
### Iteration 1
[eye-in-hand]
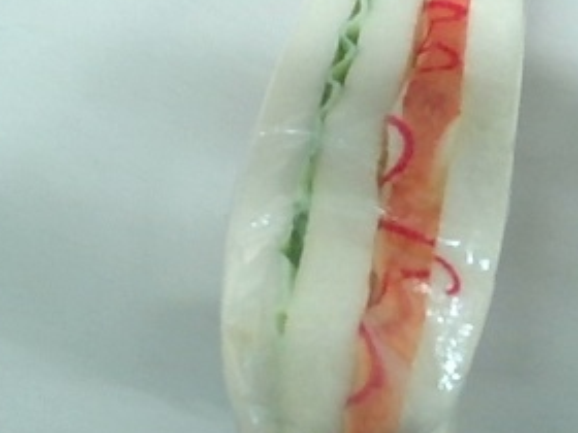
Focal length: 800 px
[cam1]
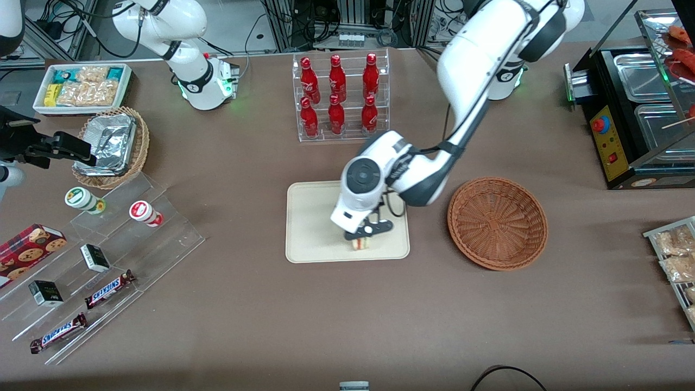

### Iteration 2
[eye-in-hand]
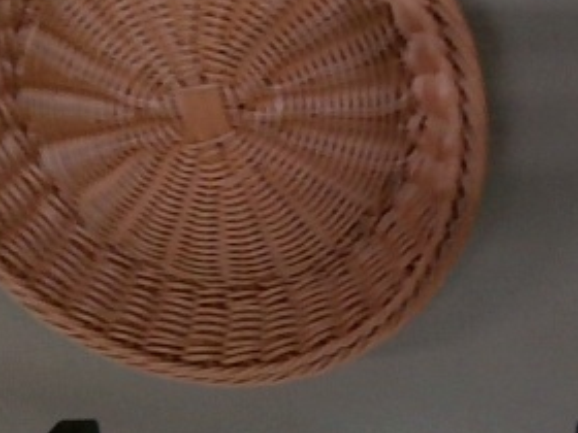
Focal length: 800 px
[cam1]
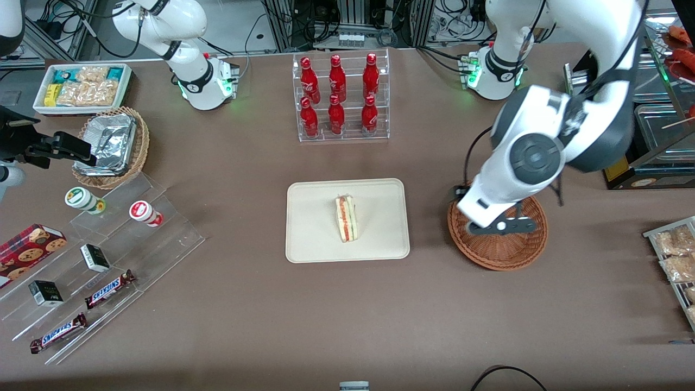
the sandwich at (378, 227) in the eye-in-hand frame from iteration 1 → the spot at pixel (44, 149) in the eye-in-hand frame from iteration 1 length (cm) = 15
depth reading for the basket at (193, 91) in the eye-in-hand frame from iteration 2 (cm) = 44
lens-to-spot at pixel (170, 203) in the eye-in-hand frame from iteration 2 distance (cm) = 47
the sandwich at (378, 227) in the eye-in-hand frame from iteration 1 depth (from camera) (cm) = 14
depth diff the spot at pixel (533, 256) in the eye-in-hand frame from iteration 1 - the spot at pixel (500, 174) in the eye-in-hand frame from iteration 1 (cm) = 11
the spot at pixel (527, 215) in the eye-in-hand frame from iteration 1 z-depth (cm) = 24
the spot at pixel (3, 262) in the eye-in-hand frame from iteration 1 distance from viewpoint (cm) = 27
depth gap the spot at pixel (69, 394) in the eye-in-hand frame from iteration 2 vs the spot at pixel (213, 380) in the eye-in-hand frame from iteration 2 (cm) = 10
